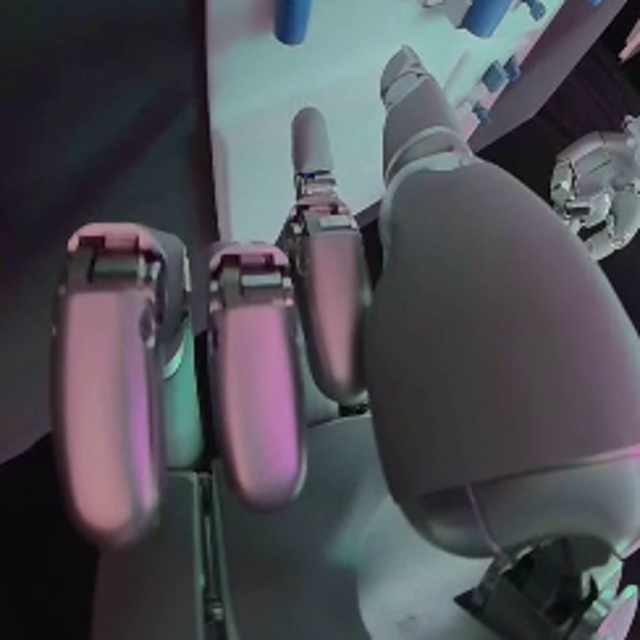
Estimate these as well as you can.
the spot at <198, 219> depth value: 227 millimetres.
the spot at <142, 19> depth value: 99 millimetres.
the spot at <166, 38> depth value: 111 millimetres.
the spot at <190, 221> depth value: 225 millimetres.
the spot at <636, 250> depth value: 1108 millimetres.
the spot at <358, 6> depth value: 144 millimetres.
